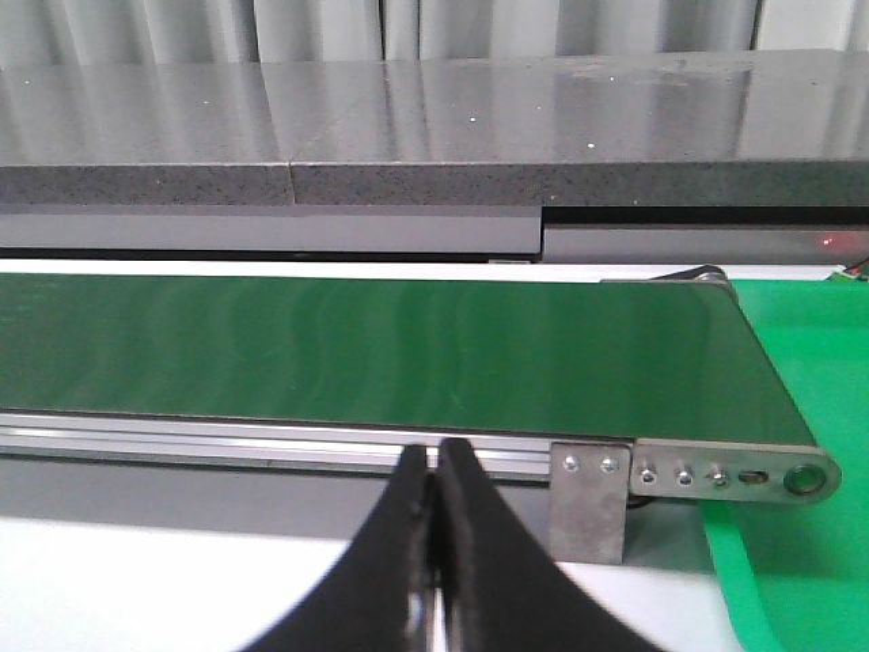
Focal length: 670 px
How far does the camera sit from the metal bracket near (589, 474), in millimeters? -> 294 mm.
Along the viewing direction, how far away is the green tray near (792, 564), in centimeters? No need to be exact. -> 31 cm.
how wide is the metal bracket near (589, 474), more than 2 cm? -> Yep.
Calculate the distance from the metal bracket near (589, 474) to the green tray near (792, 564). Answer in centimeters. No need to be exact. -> 11 cm.
